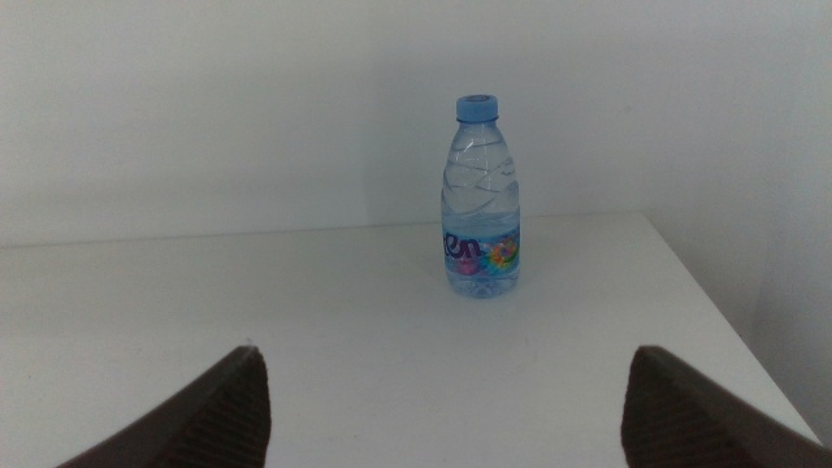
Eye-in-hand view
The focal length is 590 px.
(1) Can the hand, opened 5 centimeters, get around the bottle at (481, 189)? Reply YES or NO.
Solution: NO
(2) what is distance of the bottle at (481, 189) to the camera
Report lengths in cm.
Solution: Approximately 46.3 centimeters.
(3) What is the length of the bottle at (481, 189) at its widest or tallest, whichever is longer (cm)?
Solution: Roughly 16.5 centimeters.
